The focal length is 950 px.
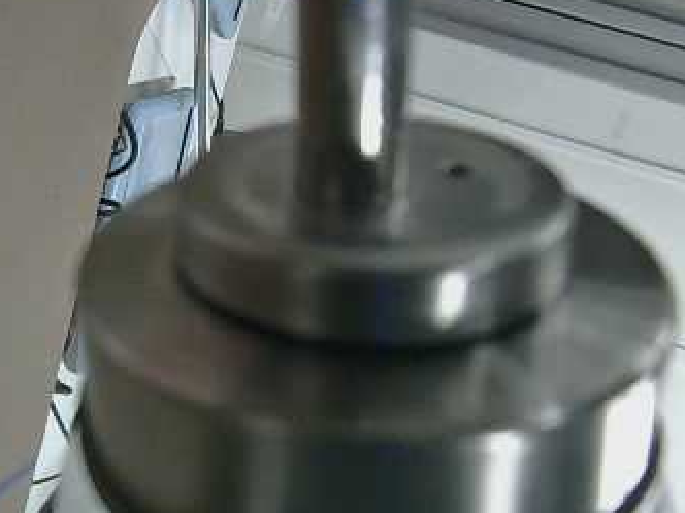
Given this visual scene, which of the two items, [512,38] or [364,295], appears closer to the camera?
[364,295]

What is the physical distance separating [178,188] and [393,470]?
8.6cm

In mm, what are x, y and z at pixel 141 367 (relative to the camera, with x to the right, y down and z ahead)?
(-40, 22, 186)

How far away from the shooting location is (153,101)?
3.133ft

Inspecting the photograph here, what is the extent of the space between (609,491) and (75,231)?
0.485 meters

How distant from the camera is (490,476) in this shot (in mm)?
185

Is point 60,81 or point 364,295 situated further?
point 60,81

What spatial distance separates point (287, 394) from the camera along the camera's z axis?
0.179m

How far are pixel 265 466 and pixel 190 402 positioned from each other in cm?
1.8

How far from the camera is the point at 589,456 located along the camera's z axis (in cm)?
20.2

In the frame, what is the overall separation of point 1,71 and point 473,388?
354 millimetres

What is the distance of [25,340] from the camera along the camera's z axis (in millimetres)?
605

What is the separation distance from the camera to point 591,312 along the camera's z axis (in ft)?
0.715

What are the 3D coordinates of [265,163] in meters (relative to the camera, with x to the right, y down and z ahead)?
(-0.017, -0.021, 0.211)

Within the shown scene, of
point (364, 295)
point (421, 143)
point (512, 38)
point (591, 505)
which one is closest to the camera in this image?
point (364, 295)

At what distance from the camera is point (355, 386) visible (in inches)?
7.14

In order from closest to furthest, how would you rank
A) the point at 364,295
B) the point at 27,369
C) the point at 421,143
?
the point at 364,295 < the point at 421,143 < the point at 27,369

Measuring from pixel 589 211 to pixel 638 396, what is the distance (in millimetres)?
59

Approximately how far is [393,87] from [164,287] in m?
0.065

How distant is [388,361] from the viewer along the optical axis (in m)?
0.187

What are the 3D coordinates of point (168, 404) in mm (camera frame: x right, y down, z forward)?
(-34, 29, 182)

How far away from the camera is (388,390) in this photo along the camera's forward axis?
0.595 feet
